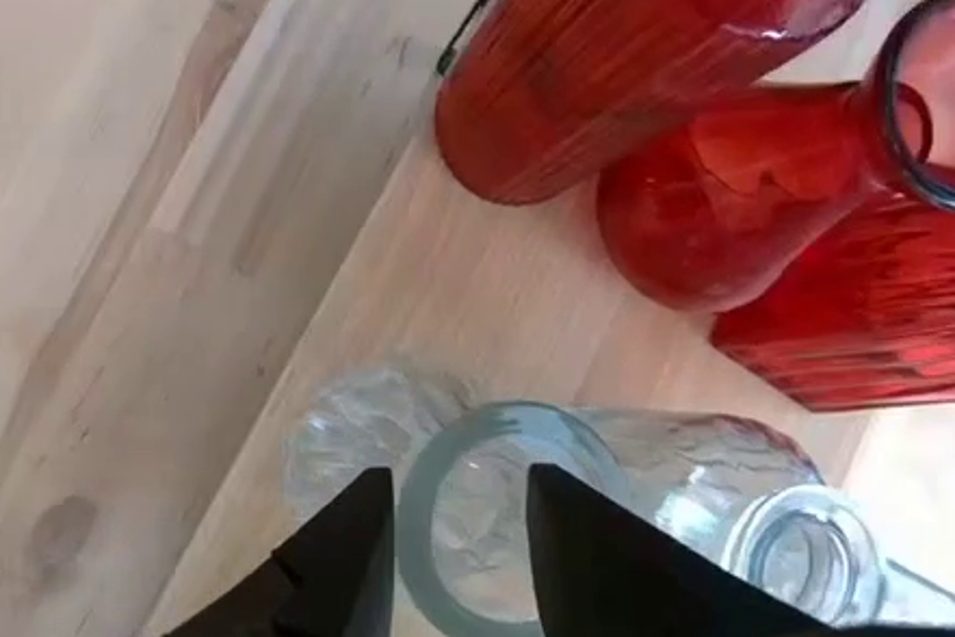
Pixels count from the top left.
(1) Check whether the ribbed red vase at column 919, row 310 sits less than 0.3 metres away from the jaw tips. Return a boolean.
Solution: true
